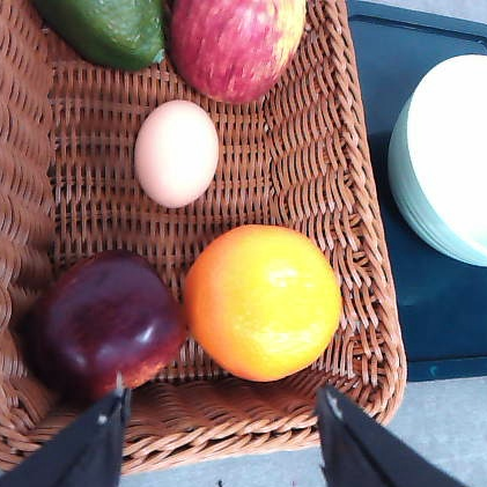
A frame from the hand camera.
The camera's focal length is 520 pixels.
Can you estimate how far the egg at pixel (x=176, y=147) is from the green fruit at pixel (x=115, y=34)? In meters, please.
0.067 m.

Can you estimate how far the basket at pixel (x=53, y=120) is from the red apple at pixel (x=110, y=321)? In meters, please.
0.136 m.

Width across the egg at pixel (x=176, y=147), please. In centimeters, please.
4.3 cm.

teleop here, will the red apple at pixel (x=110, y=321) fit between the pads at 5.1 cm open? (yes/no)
No.

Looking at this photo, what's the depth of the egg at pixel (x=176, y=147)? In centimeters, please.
26.5 cm.

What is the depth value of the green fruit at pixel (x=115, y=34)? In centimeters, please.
27.0 cm.

